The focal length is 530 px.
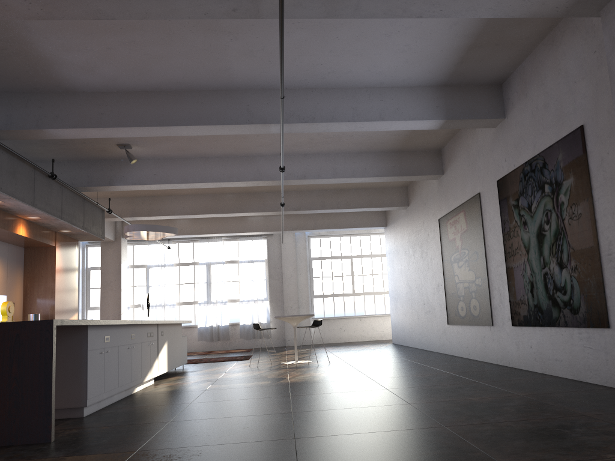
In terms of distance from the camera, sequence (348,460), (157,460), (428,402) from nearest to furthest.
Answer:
(348,460) → (157,460) → (428,402)

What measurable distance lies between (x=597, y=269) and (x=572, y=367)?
1.26 metres

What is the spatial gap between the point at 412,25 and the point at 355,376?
4.70 m

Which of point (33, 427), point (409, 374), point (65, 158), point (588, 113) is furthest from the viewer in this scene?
point (65, 158)

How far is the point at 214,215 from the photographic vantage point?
42.1 ft

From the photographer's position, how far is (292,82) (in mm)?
7066

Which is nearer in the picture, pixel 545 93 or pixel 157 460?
pixel 157 460

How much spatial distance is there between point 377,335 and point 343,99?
12334mm

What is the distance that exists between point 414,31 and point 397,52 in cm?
48

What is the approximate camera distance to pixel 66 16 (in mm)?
4456

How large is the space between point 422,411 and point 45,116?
19.4ft

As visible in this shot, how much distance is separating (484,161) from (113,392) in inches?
241

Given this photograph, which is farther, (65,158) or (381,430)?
(65,158)

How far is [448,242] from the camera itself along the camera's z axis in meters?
10.2

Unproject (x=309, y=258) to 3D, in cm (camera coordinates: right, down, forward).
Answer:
(-74, 57, 1868)

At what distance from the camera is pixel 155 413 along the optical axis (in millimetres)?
5293

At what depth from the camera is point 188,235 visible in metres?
15.4

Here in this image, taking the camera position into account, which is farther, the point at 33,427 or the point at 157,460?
the point at 33,427

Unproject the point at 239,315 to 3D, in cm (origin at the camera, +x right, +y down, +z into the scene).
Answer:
(-300, 244, 1772)

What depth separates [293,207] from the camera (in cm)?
1291

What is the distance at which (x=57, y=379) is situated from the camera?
5306 mm

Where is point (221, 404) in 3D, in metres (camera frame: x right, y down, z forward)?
(-1.15, 1.73, 5.63)

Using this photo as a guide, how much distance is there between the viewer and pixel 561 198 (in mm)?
6060
